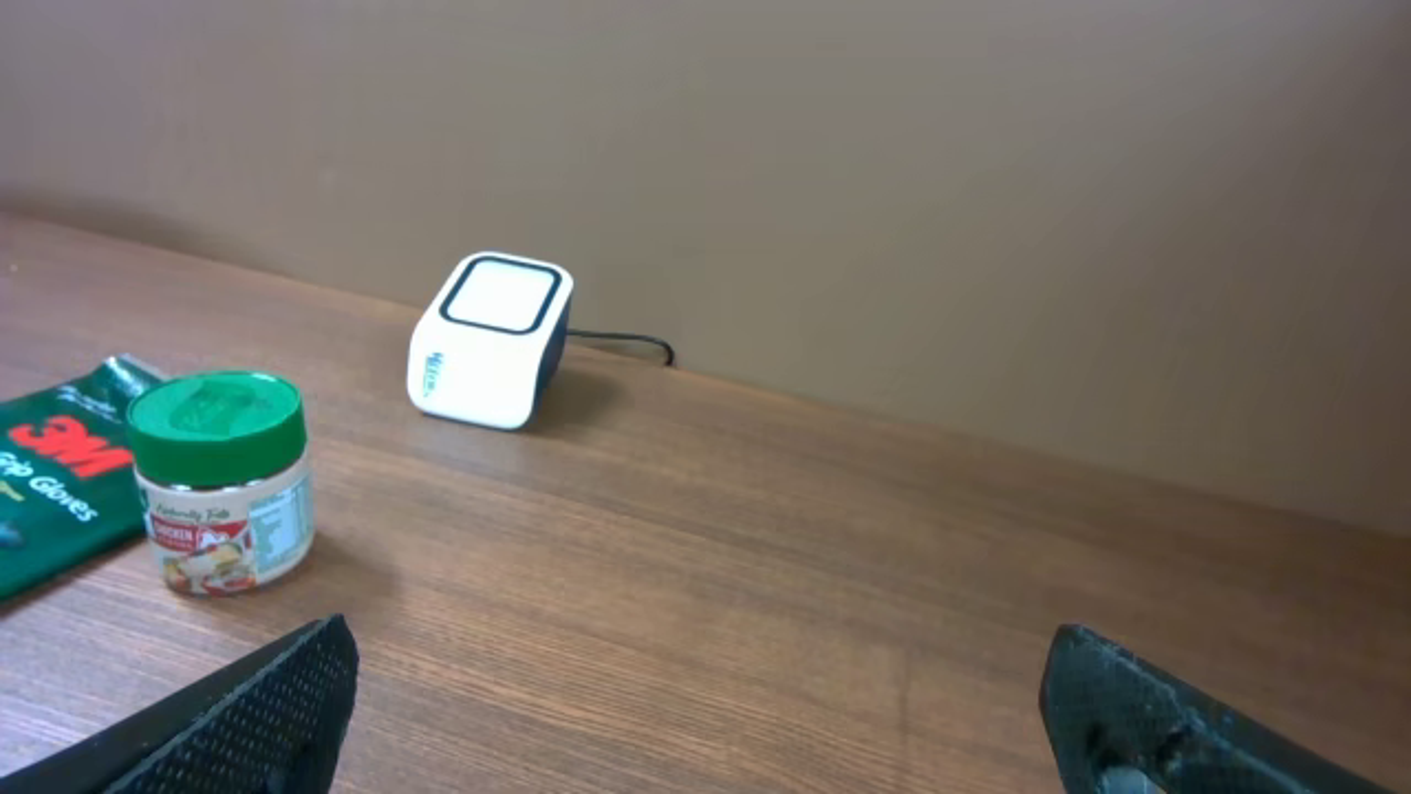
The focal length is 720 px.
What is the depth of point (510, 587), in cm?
36.1
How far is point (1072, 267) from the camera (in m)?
0.551
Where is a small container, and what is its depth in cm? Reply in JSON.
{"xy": [217, 440], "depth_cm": 29.2}
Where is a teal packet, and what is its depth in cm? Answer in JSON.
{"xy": [71, 510], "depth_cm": 33.3}
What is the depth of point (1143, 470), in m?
0.607
